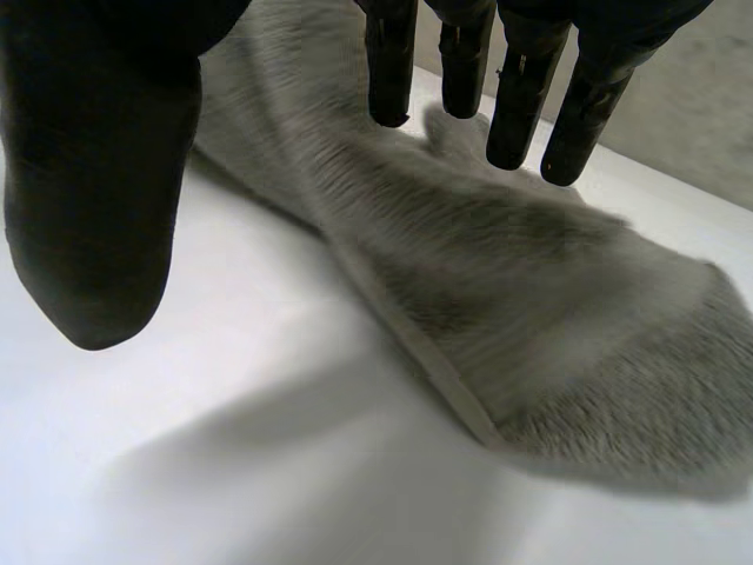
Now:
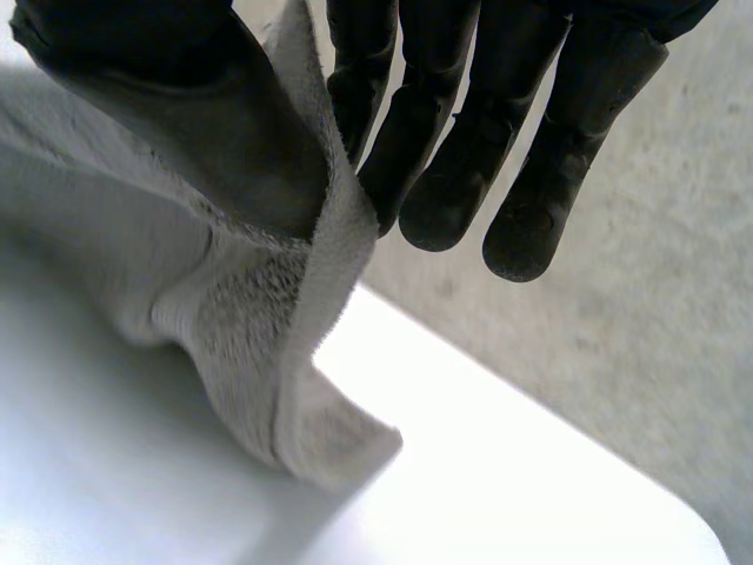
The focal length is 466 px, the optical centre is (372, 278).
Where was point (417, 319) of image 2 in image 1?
[702, 188]
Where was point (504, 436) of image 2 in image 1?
out of view
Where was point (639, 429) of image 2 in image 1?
out of view
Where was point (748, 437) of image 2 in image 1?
out of view
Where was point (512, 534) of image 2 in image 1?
out of view
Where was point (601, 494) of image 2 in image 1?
out of view
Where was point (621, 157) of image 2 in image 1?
out of view
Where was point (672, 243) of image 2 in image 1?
out of view
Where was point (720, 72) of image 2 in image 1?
out of view
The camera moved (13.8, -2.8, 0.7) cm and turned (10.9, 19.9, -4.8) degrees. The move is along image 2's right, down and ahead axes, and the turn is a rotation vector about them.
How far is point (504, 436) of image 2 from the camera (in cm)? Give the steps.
Same point in image 1: out of view, so can't triangulate
Depth by eye ~ 51.2 cm
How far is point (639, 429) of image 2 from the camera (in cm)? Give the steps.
Same point in image 1: out of view, so can't triangulate
Depth by eye ~ 61.5 cm
